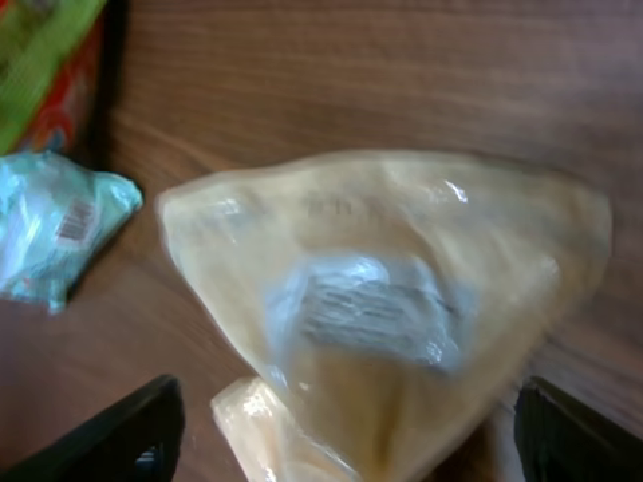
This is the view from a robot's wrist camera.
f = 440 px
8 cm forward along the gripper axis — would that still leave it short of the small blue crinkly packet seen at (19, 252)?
Yes
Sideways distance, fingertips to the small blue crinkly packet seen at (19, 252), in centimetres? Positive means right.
-17.4
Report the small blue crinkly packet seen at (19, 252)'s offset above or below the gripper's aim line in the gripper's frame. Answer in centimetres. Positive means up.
-2.9
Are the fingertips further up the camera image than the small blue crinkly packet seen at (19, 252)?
No
